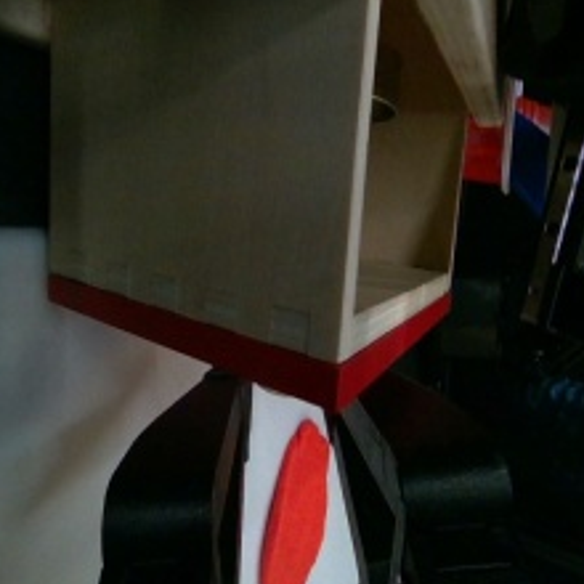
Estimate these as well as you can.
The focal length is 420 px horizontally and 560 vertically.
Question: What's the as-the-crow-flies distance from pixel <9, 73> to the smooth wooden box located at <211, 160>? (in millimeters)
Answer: About 71 mm, straight-line.

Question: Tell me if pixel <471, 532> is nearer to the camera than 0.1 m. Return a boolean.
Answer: True

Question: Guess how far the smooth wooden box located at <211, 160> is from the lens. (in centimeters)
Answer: The smooth wooden box located at <211, 160> sits about 8.2 cm away.

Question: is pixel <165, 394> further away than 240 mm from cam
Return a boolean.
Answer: False

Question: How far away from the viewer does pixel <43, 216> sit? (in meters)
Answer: I'd say 0.119 m.

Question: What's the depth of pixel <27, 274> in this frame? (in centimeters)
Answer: Roughly 11.3 cm from the viewpoint.

